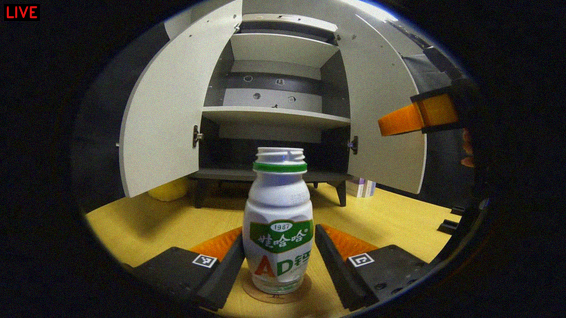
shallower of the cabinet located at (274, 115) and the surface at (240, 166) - the cabinet located at (274, 115)
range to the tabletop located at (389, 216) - 34.9 cm
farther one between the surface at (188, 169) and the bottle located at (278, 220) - the surface at (188, 169)
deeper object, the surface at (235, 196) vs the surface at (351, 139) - the surface at (235, 196)
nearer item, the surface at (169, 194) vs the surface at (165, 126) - the surface at (165, 126)
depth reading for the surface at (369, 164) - 33.7 cm
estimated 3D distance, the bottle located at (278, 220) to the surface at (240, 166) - 44.7 cm
